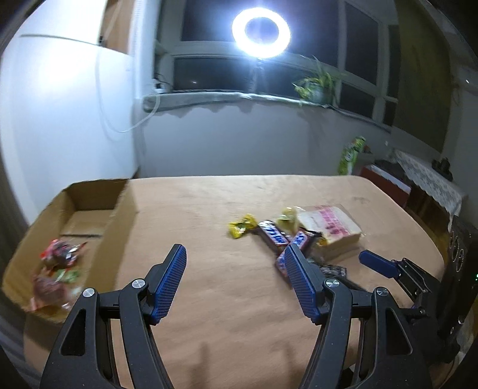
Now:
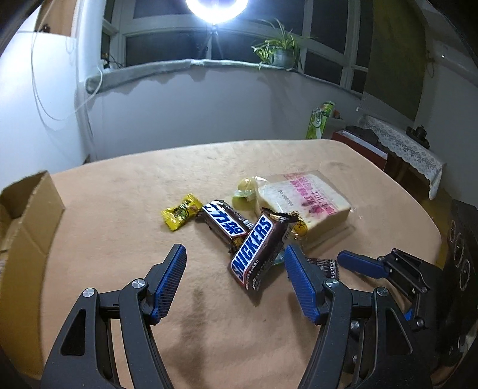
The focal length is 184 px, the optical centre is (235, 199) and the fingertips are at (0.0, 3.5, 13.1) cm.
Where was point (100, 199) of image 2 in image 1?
[172, 208]
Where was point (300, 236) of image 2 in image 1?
[322, 247]
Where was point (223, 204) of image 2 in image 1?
[272, 223]
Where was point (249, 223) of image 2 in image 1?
[289, 237]
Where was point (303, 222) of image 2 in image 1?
[325, 238]
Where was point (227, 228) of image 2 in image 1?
[275, 239]
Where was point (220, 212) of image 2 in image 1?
[270, 228]
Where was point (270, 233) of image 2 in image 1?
[303, 243]
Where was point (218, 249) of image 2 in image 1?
[267, 253]
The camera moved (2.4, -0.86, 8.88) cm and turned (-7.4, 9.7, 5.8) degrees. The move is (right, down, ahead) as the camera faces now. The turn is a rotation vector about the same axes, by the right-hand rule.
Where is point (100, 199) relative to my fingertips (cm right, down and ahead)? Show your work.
In image 1: (172, 208)
Lens distortion: too large to triangulate
Estimated depth ~ 21.0 cm
Right of the camera ~ -19.1 cm
Down from the camera ~ -0.1 cm
From the fingertips = (right, down, depth) - fingertips = (-19.1, -0.1, 21.0) - (0.0, 3.5, 13.1) = (-19.1, -3.6, 7.9) cm
Would the fingertips close on that exact spot? no
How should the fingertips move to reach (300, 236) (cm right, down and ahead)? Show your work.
In image 1: (322, 247)
Lens distortion: too large to triangulate
Estimated depth ~ 15.1 cm
Right of the camera ~ 5.7 cm
Down from the camera ~ 3.2 cm
From the fingertips = (right, down, depth) - fingertips = (5.7, 3.2, 15.1) - (0.0, 3.5, 13.1) = (5.7, -0.3, 2.0) cm
Would the fingertips close on that exact spot? no
